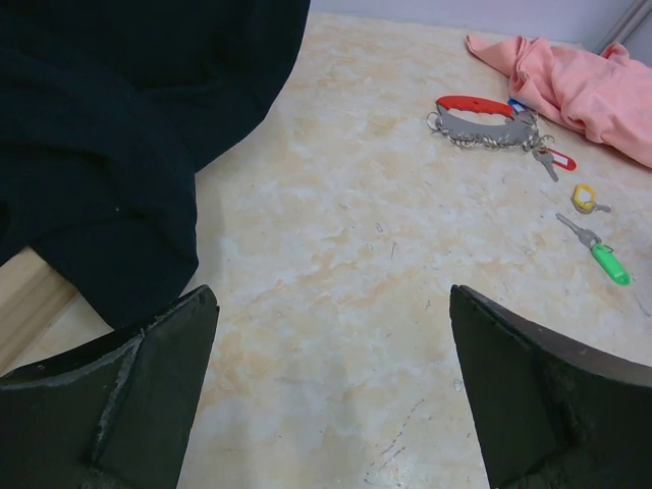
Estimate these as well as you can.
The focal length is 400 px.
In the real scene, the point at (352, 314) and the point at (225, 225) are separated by 12.3 centimeters, point to point.
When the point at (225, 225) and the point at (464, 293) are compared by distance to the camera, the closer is the point at (464, 293).
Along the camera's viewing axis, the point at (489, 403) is 11.1 centimeters out.
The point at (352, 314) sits 30.2 centimeters from the camera.
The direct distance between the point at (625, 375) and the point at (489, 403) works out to 4.4 centimeters.
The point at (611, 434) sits 6.2 centimeters from the camera.
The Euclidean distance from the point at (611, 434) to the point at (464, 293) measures 7.6 centimeters.
